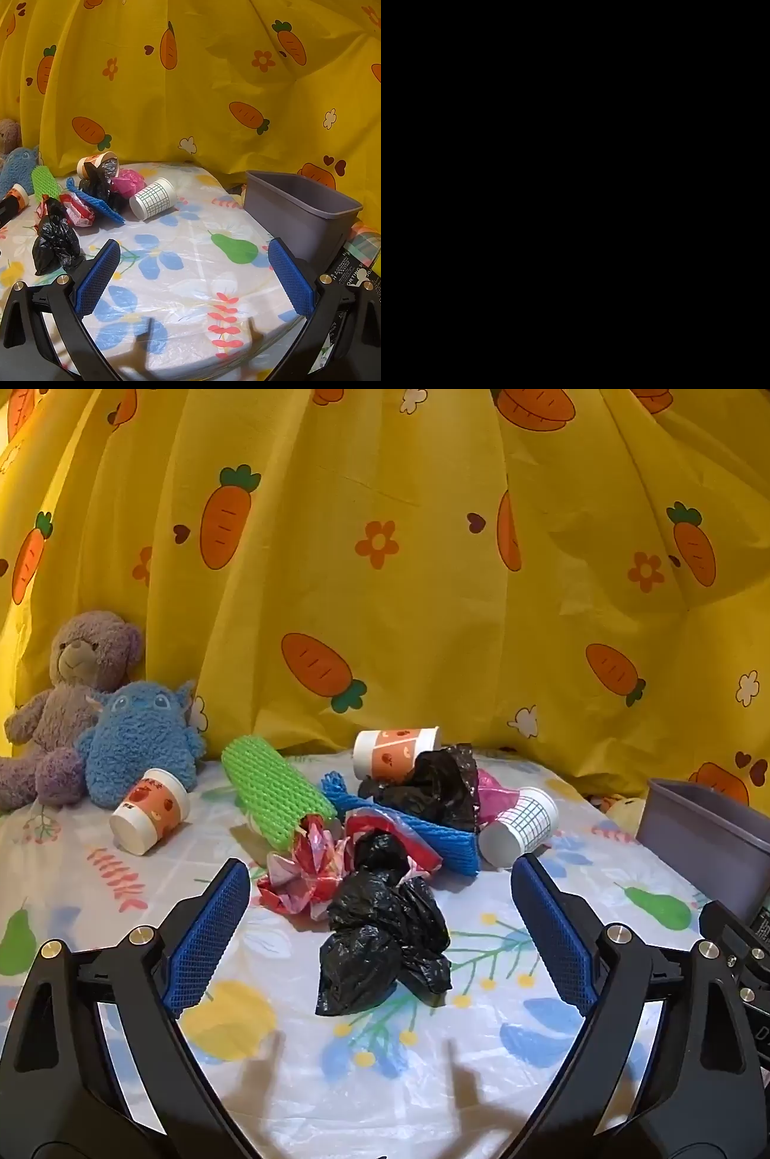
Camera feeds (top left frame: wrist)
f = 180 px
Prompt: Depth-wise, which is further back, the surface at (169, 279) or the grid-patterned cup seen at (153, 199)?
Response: grid-patterned cup seen at (153, 199)

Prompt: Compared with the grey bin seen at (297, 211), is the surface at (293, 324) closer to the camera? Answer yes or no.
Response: Yes.

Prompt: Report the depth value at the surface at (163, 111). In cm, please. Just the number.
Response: 47.4

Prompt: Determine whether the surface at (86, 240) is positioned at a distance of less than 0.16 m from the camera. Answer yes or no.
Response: No.

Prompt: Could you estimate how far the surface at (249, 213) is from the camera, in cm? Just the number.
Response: 37.6

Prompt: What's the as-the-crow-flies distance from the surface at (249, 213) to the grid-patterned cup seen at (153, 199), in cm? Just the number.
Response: 20.4

